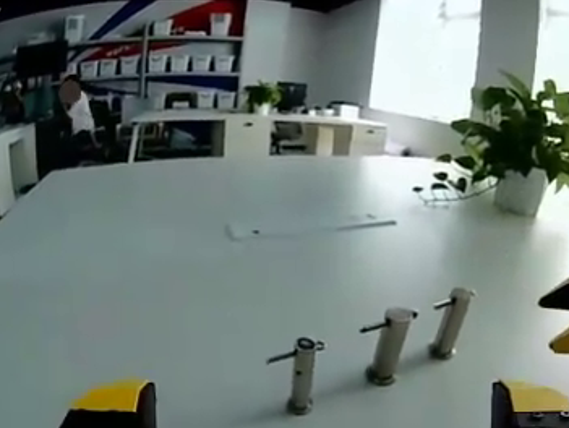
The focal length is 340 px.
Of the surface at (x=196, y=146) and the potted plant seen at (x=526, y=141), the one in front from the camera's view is the potted plant seen at (x=526, y=141).
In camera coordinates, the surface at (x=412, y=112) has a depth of 12 ft.
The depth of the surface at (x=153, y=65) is 15 ft.
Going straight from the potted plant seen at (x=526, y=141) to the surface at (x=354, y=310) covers 2 ft.
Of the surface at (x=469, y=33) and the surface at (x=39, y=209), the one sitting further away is the surface at (x=469, y=33).
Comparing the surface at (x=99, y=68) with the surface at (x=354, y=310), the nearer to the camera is the surface at (x=354, y=310).
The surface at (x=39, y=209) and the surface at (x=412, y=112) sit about 12 ft from each other.
